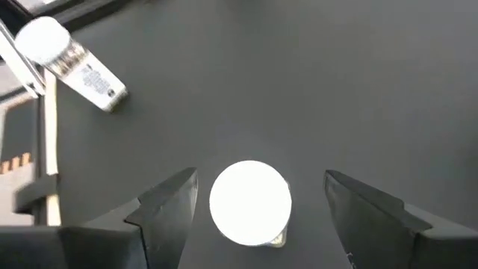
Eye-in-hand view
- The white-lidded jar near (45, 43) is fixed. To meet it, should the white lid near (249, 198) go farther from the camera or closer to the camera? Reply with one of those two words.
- Farther
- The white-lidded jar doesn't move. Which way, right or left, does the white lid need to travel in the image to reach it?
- Left
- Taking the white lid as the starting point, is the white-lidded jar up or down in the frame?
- Up
